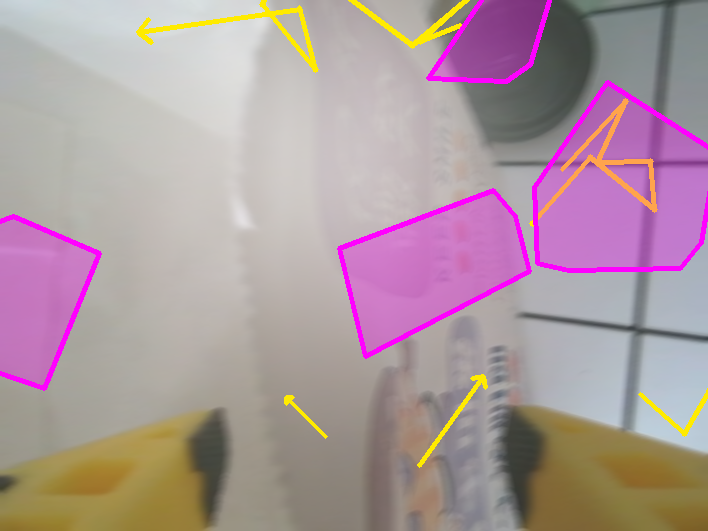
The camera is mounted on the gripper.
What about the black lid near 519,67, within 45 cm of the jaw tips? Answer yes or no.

yes

